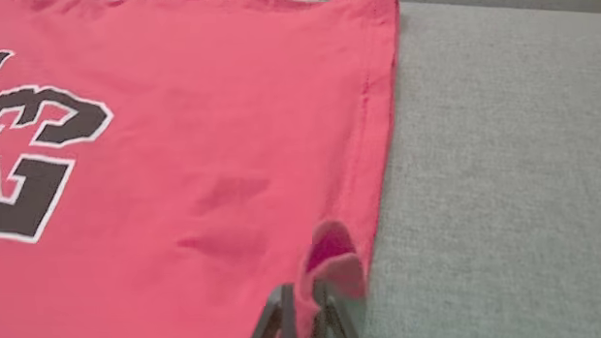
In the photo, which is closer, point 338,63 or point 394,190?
point 394,190

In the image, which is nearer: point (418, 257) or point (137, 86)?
point (418, 257)

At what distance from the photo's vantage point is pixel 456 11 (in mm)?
339

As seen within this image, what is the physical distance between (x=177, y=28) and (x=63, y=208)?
158 millimetres

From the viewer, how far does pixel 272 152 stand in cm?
22.6

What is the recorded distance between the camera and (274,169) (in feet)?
0.717

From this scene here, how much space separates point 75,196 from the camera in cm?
20.9

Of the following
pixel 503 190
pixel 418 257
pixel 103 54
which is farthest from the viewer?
pixel 103 54

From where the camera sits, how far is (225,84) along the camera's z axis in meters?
0.270

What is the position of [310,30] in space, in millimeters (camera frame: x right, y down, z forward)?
(6, -82, 311)

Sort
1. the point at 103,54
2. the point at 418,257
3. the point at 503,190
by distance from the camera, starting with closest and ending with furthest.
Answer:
the point at 418,257 < the point at 503,190 < the point at 103,54

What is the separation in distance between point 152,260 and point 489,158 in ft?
0.515

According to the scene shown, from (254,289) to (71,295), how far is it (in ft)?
0.232

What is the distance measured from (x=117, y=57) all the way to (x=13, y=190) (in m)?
0.112

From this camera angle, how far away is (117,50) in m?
0.302

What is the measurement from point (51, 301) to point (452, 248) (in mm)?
158

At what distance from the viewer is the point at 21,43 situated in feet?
1.039

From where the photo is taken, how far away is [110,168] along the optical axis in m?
0.220

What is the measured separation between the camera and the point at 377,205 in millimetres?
202

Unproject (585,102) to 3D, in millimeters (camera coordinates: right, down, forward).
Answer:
(148, -34, 258)

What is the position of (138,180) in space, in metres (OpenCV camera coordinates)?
(-0.072, 0.005, 0.214)

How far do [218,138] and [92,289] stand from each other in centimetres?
9.1
